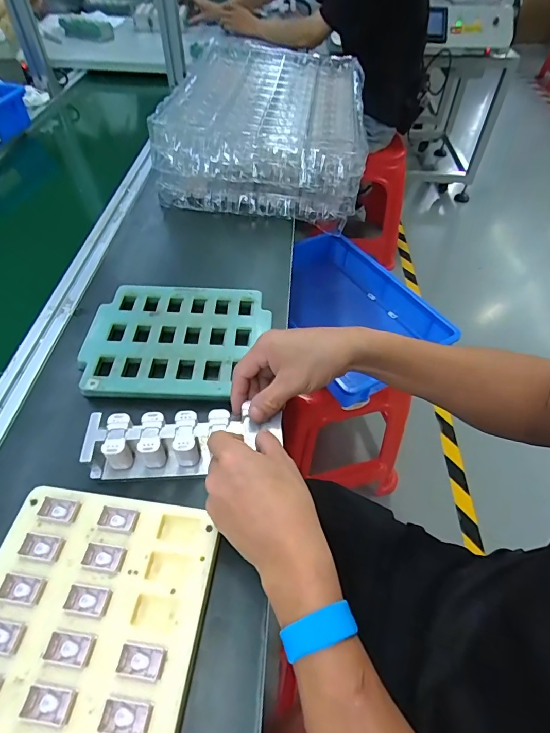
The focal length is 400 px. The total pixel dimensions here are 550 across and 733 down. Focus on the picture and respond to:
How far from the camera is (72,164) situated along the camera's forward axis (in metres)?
1.159

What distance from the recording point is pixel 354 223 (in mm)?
2040

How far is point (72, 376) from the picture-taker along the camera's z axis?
50.1 centimetres

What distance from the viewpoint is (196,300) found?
0.560 metres

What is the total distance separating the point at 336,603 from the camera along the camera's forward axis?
0.860 ft

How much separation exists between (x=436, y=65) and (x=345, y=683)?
230.3 cm

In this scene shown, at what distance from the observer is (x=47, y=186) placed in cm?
101.4

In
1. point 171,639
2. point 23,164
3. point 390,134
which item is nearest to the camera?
point 171,639

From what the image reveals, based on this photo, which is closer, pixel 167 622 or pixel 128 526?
pixel 167 622

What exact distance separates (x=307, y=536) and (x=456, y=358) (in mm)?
220

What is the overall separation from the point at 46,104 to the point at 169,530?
1.162m

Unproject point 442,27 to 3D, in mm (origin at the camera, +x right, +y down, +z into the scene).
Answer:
(711, -1439, 1712)

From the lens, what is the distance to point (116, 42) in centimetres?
134.9

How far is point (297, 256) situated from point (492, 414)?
0.740 metres

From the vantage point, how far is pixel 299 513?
0.290m

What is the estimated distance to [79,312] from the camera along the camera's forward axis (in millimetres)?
563

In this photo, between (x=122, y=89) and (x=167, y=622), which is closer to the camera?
(x=167, y=622)

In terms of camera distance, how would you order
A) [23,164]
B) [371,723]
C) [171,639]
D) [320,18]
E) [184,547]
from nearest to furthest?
1. [371,723]
2. [171,639]
3. [184,547]
4. [23,164]
5. [320,18]

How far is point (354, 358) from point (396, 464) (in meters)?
0.921

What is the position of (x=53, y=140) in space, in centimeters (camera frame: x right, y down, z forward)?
(-59.2, -60.3, 107.8)

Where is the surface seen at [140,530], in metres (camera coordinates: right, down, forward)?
(-0.119, 0.145, 0.355)

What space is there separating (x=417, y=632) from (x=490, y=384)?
0.281m

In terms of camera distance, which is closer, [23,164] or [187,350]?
[187,350]
